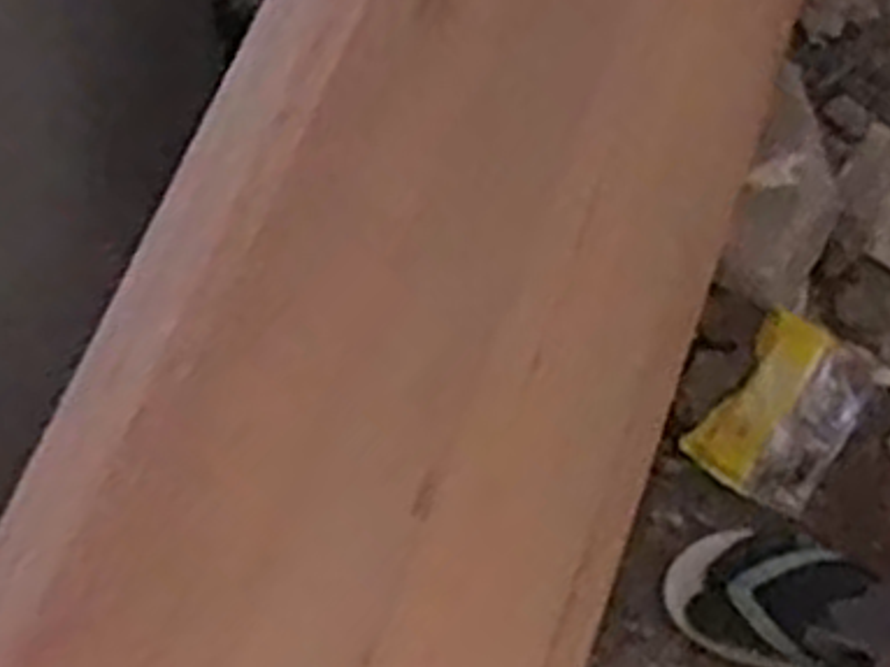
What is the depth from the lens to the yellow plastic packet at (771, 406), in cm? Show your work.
Edges: (831, 333), (730, 491)
Physical size parallel to the image plane ~ 17.6 cm
Apparent size = sqrt((831 - 730)**2 + (491 - 333)**2) = 188 px
Focal length ~ 1540 px
Distance from the camera = focal length * physical size / apparent size = 1540 * 17.6 / 188 = 144.2 cm
